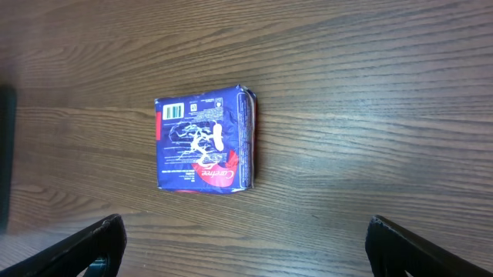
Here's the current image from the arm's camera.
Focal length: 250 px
lateral correction for the barcode @ 173,111:
left
approach-axis distance from fingertips to the barcode @ 173,111:
227 millimetres
